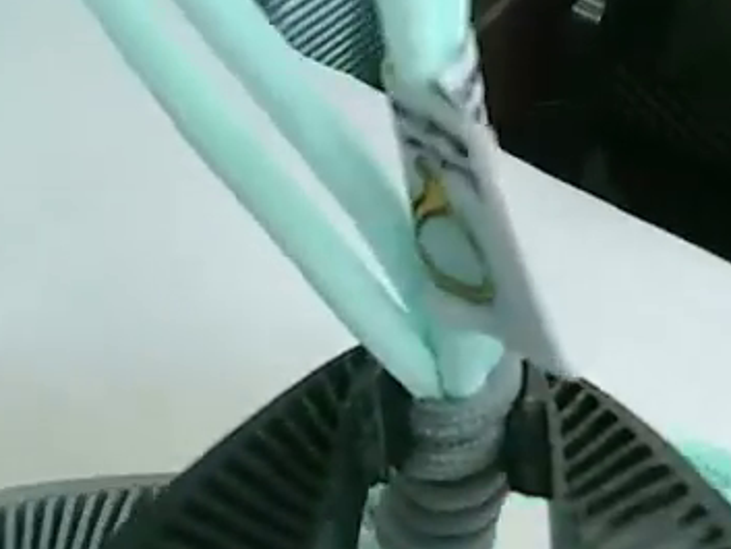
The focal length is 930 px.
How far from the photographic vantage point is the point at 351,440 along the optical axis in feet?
0.374

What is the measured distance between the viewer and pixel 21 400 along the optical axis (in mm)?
431

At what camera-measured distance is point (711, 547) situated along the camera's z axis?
91 mm

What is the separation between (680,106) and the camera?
0.739 m

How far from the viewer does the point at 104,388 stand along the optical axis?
1.428ft

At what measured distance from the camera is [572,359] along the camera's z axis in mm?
444

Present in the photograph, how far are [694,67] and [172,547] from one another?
0.716m

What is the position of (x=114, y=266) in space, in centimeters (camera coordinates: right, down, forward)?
(-12.1, -0.5, 47.7)

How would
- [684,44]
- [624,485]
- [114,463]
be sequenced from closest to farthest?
[624,485], [114,463], [684,44]

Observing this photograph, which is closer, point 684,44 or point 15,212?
point 15,212

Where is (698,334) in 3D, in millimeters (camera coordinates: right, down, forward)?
(166, 31, 454)

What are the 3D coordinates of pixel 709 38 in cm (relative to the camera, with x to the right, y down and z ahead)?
(26.9, -18.6, 70.1)

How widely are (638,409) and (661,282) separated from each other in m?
0.079

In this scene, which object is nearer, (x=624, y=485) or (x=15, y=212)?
(x=624, y=485)

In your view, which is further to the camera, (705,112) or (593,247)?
(705,112)

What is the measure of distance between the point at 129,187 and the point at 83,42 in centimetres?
12.5

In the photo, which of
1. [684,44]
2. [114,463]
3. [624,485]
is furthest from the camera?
[684,44]

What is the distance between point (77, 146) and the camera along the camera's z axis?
0.527 meters

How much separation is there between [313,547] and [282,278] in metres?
0.379

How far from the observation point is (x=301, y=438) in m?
0.112

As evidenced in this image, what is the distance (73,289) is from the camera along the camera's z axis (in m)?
0.468

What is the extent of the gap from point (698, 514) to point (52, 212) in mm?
448

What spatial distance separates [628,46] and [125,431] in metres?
0.523
